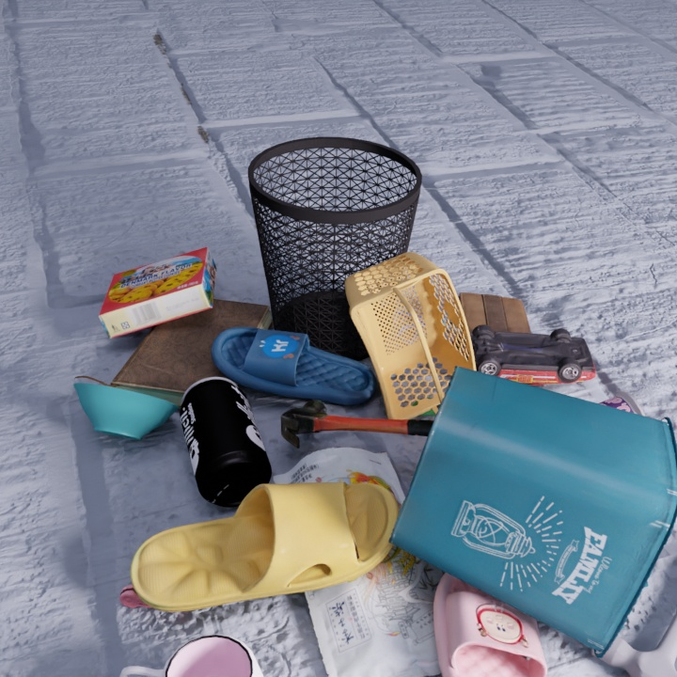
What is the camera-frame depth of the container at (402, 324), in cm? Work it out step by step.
Edges: (381, 262), (435, 410)
True span across the line of sight ≈ 19.0 cm
Span in the image = √((435 − 381)² + (410 − 262)²) = 158 px
Focal length ≈ 860 px
Distance = focal length × true span / span in the image = 860 × 19.0 / 158 = 103.4 cm
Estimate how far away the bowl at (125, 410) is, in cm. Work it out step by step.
Edges: (74, 388), (177, 409)
True span across the line of sight ≈ 12.2 cm
Span in the image = √((177 − 74)² + (409 − 388)²) = 105 px
Distance = focal length × true span / span in the image = 860 × 12.2 / 105 = 99.9 cm
